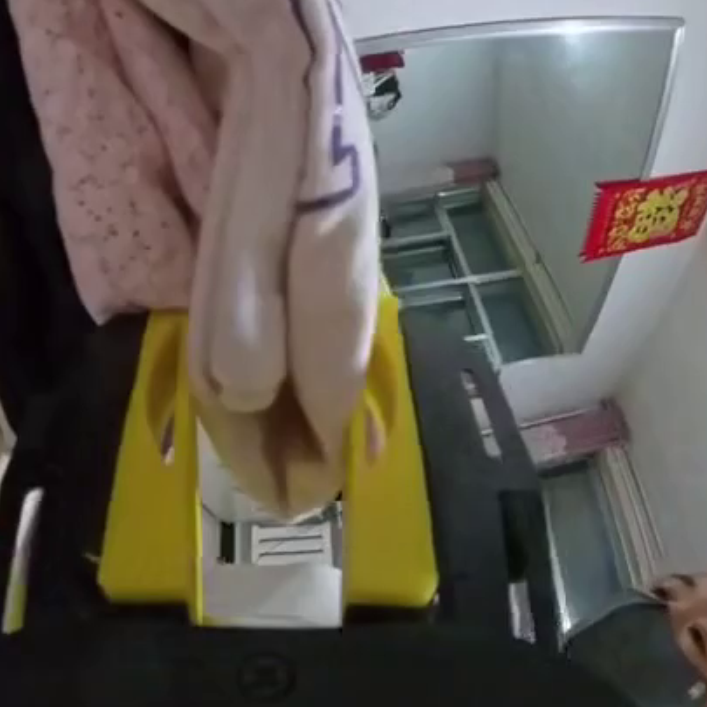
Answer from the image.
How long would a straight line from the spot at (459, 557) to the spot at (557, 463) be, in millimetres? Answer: roughly 3736 mm
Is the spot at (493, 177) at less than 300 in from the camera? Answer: yes
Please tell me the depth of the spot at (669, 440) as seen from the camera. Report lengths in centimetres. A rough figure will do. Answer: roughly 262 cm
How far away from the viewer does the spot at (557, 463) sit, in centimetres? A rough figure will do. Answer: roughly 341 cm
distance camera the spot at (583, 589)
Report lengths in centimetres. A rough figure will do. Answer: roughly 301 cm
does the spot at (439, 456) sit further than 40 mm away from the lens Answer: yes
